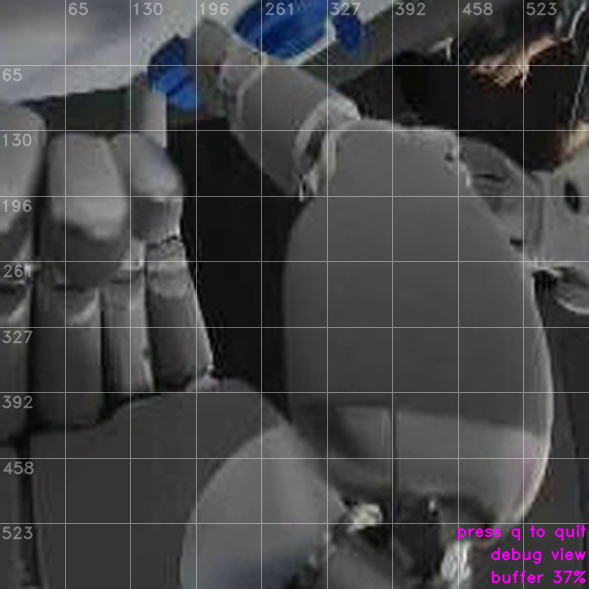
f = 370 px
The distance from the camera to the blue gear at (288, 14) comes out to 15 centimetres.
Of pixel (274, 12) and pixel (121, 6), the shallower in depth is pixel (121, 6).
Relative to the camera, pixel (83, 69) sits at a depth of 13 centimetres.
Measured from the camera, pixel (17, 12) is 7 centimetres away.
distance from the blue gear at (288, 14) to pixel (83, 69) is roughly 10 centimetres
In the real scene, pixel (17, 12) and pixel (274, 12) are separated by 11 centimetres, point to point.
